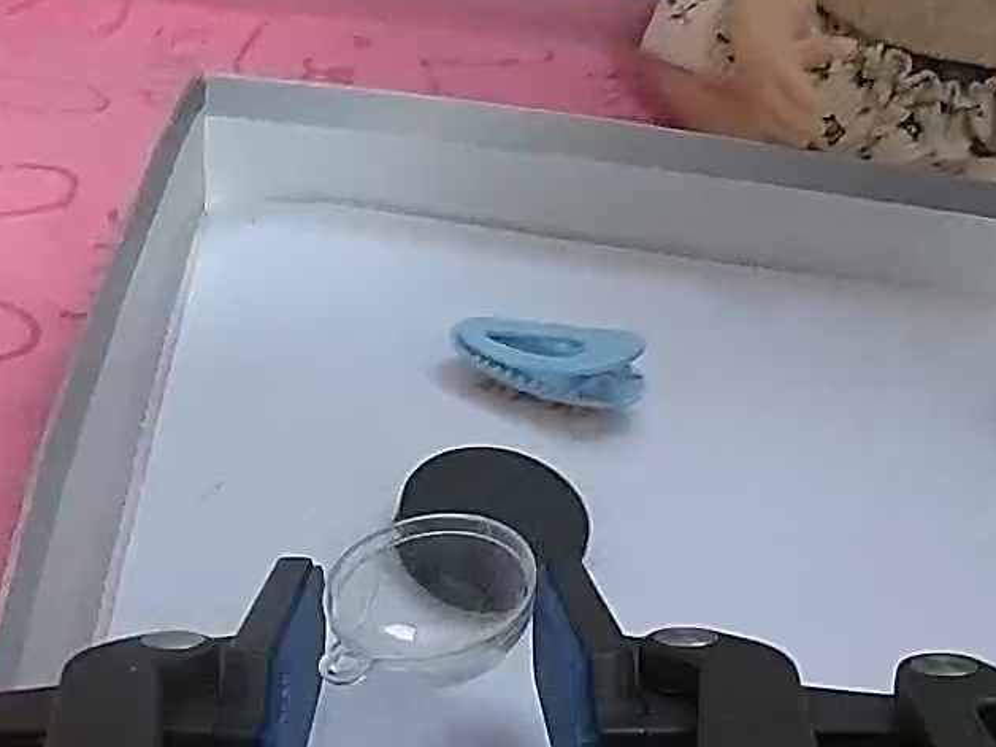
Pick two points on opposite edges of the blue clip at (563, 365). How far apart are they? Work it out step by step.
Real span ≈ 3.6 cm
Endpoints: (463, 356), (641, 373)
Span in pixels = √((641 − 463)² + (373 − 356)²) = 179 px
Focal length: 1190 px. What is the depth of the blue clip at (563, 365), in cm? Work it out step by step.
Distance from the camera = focal length × real span / span in pixels = 1190 × 3.6 / 179 = 23.9 cm
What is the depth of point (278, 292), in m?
0.253
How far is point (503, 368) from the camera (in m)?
0.233
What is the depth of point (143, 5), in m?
0.372
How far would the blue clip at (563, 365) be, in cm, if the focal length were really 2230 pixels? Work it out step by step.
Distance from the camera = focal length × real span / span in pixels = 2230 × 3.6 / 179 = 44.8 cm
